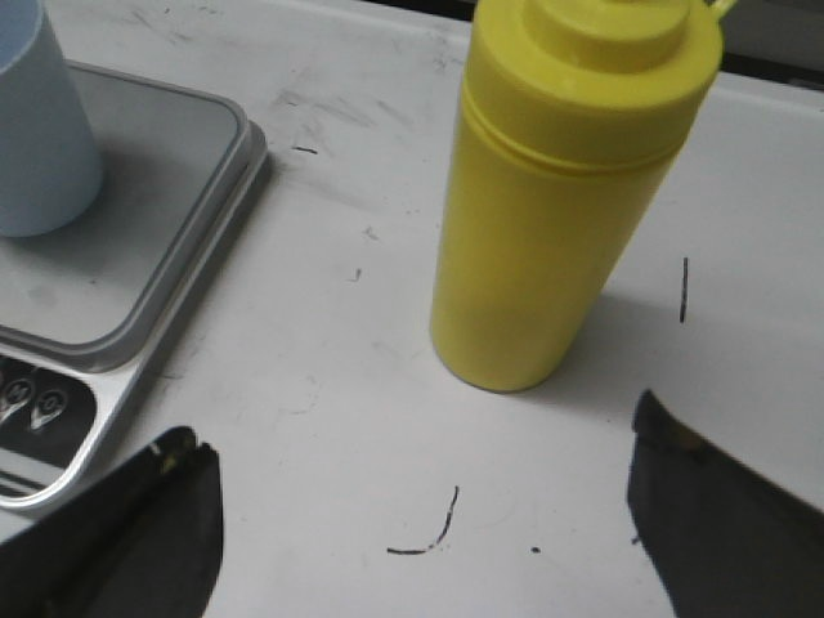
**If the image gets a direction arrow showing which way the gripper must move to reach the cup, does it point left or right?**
left

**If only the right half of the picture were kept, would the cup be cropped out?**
yes

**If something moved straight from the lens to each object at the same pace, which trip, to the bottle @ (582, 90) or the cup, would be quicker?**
the bottle

